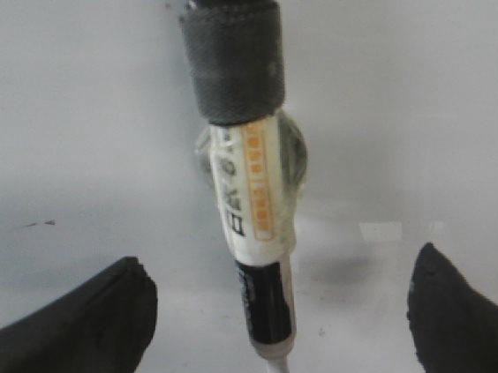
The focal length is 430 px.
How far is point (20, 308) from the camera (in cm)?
15.4
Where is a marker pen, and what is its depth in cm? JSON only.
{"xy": [252, 149], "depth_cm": 9.7}
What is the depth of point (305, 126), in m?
0.120
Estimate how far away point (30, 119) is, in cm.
11.7
